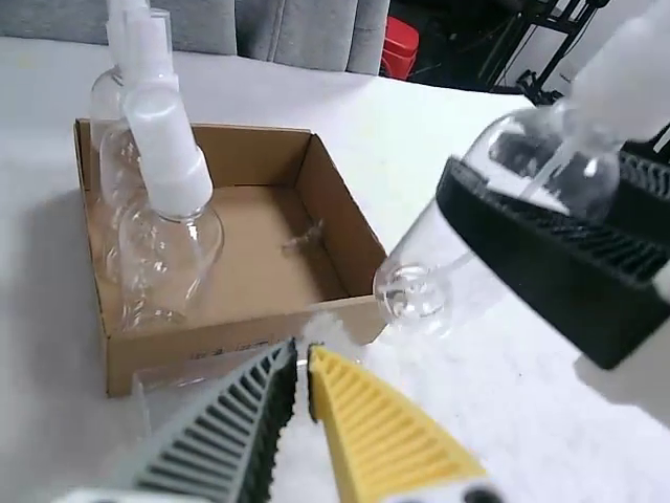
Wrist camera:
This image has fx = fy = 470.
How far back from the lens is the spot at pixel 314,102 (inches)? 18.6
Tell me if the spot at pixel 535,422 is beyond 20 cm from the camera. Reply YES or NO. YES
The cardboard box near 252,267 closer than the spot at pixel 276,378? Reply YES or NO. NO
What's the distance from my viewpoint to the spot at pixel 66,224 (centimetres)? 28.5
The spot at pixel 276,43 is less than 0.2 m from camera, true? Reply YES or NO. NO
